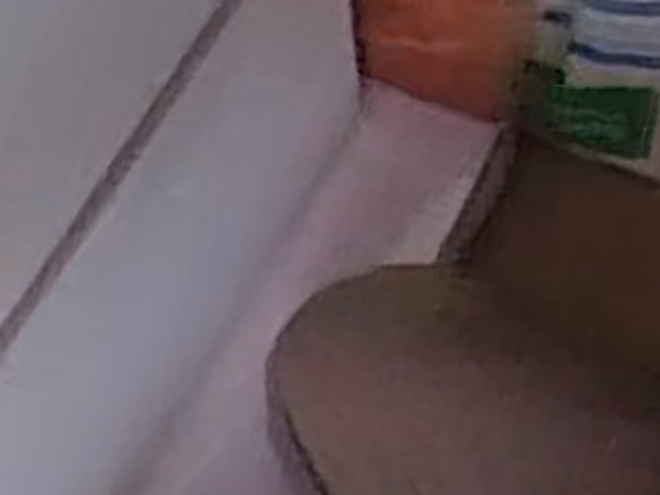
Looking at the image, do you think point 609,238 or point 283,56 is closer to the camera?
point 283,56

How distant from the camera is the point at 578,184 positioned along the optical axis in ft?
3.781

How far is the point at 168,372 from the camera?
3.379 ft

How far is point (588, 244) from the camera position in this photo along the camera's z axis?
1.185 m

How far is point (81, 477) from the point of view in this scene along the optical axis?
99.8 centimetres

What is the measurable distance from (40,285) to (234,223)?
0.302 m

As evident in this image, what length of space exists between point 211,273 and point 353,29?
0.218m

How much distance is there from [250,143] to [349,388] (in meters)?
0.315

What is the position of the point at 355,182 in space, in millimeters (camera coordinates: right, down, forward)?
(21, -52, 1066)

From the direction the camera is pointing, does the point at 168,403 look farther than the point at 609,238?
No

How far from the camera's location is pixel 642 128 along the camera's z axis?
1.119m

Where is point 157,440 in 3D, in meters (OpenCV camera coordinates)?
(-0.129, 0.145, 1.021)

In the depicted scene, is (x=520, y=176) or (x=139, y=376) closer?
(x=139, y=376)

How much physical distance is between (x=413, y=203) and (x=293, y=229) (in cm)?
9.9

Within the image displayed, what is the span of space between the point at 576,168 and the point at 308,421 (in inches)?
17.78

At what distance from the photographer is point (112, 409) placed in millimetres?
1012

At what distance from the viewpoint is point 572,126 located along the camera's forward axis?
1.122 m

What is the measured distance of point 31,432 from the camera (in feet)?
3.244

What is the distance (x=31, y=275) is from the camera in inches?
29.58

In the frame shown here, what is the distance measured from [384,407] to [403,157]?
1.142ft

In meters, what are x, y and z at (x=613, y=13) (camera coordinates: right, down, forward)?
(0.217, -0.179, 1.023)
